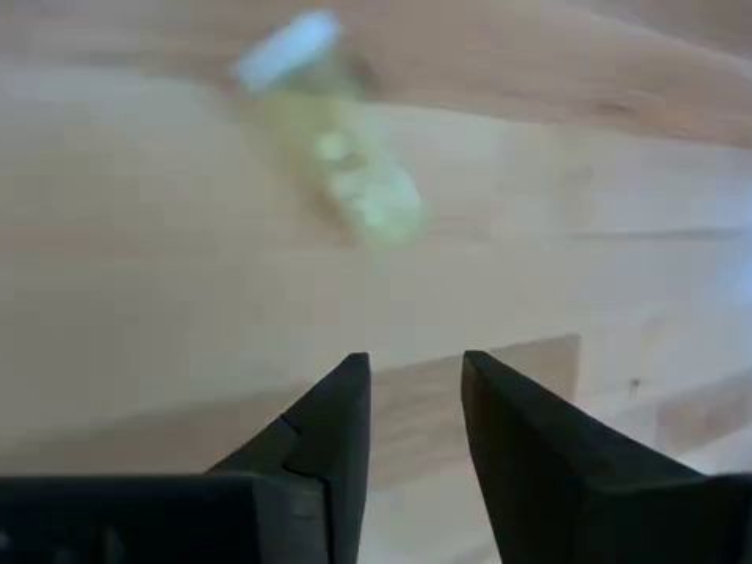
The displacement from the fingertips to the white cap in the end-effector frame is thirty millimetres left, seventy-two millimetres up and sixty-three millimetres forward.
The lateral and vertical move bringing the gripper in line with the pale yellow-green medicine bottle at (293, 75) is thirty-two millimetres left and sixty-three millimetres up.
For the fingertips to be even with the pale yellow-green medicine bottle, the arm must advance sixty millimetres.
